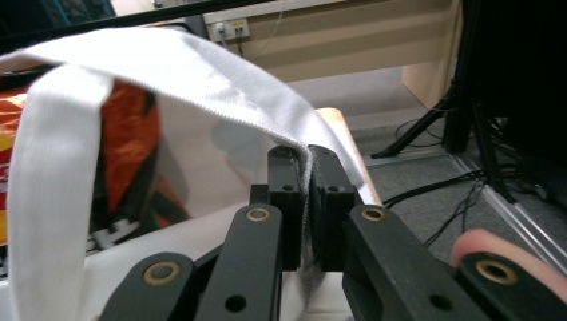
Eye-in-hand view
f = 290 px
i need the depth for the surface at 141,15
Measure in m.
about 0.996 meters
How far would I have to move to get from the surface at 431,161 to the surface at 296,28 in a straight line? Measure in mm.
about 918 millimeters
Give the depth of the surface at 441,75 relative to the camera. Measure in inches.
about 63.4 inches
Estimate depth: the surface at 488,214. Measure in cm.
about 110.3 centimeters
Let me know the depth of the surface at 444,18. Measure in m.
about 1.440 meters
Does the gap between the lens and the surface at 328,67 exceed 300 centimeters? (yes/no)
no
